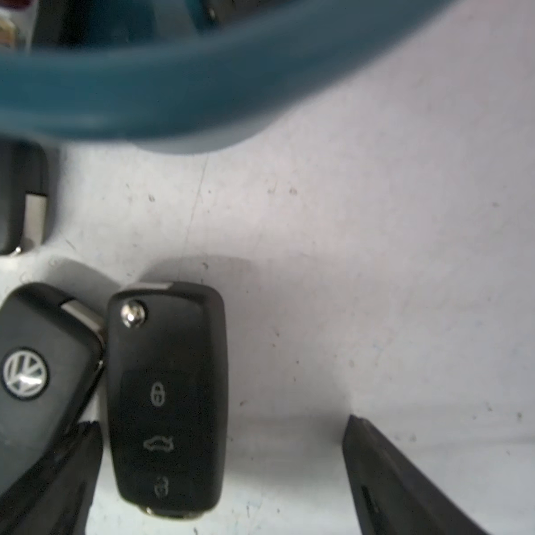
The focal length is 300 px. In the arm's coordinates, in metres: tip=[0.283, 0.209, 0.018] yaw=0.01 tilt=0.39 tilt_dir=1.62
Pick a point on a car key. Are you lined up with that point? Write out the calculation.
Car key: pixel (167, 397)
Going straight down, the gripper lands at: (225, 438)
Offset right in the image ≈ -0.015 m
Offset up in the image ≈ 0.019 m
Image right, in the arm's axes = (cos(yaw), sin(yaw)) = (cos(0.01), sin(0.01)) = (1.000, 0.010)
Image up, in the arm's axes = (-sin(yaw), cos(yaw)) = (-0.010, 1.000)
Move = offset right * image right + offset up * image up = -0.015 * (1.000, 0.010) + 0.019 * (-0.010, 1.000) = (-0.015, 0.019) m
New position = tip + move = (0.283, 0.209) + (-0.015, 0.019) = (0.268, 0.228) m
Length of the move = sqrt((-0.015)^2 + 0.019^2) = 0.024 m
Lined up (within 0.02 m)? 0.024 >= 0.02, so no
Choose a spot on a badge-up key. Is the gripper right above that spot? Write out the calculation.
Badge-up key: pixel (17, 394)
Going straight down, the gripper lands at: (225, 438)
Offset right in the image ≈ -0.057 m
Offset up in the image ≈ 0.019 m
Image right, in the arm's axes = (cos(yaw), sin(yaw)) = (cos(0.01), sin(0.01)) = (1.000, 0.010)
Image up, in the arm's axes = (-sin(yaw), cos(yaw)) = (-0.010, 1.000)
Move = offset right * image right + offset up * image up = -0.057 * (1.000, 0.010) + 0.019 * (-0.010, 1.000) = (-0.057, 0.018) m
New position = tip + move = (0.283, 0.209) + (-0.057, 0.018) = (0.226, 0.227) m
Length of the move = sqrt((-0.057)^2 + 0.018^2) = 0.060 m
Lined up (within 0.02 m)? 0.060 >= 0.02, so no
